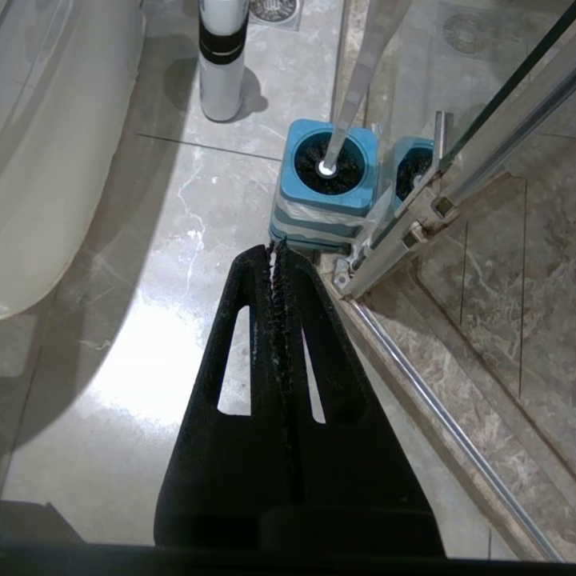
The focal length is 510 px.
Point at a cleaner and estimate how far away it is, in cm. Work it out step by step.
Position in the image: (229, 53)
Edge pixels: (199, 60), (244, 61)
Size in the image = √((244 - 199)² + (61 - 60)²) = 45 px
Actual size ≈ 5.3 cm
Distance from the camera = focal length × actual size / size in the image = 510 × 5.3 / 45 = 60.1 cm
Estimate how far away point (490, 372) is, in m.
0.603
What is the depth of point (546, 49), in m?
0.256
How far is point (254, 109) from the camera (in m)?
0.733
